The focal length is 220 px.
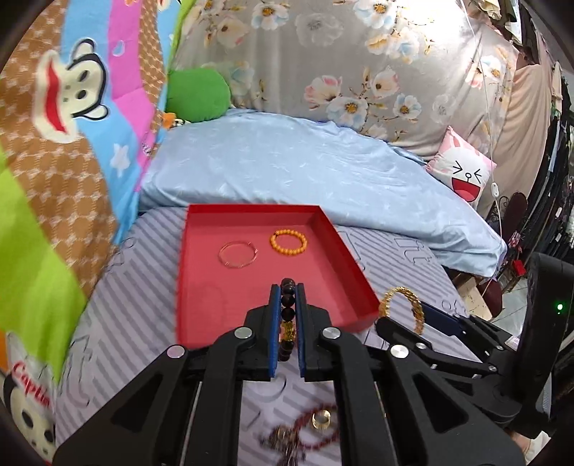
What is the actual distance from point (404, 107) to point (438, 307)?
1.090 metres

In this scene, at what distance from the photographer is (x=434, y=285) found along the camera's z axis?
0.368 metres

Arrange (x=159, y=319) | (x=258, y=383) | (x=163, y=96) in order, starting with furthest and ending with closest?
(x=163, y=96), (x=159, y=319), (x=258, y=383)

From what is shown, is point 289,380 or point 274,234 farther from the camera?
point 274,234

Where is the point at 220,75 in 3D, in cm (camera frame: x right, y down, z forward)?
(-32.2, -76.1, 83.1)

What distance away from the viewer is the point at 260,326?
0.085 metres

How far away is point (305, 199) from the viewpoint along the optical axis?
0.453 meters

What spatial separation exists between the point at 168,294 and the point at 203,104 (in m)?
0.834

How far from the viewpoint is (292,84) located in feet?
2.971

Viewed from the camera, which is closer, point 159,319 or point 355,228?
point 159,319

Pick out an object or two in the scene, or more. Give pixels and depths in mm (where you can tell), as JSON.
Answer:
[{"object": "thin clear bangle", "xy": [238, 254]}, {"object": "orange bead bracelet", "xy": [288, 243]}, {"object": "blue pillow", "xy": [305, 165], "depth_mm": 597}, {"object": "dark bead bracelet", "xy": [288, 312]}, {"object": "cartoon quilt", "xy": [54, 161]}, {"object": "red tray", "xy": [337, 243], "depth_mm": 355}]

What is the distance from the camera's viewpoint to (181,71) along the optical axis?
2.288 feet

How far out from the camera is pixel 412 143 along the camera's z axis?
107.4 cm

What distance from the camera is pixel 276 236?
39.1 centimetres

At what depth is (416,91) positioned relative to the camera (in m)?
0.851

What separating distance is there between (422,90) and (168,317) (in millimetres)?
1382

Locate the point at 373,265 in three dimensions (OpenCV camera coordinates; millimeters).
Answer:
(160, 59, 384)

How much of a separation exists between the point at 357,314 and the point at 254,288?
153 millimetres
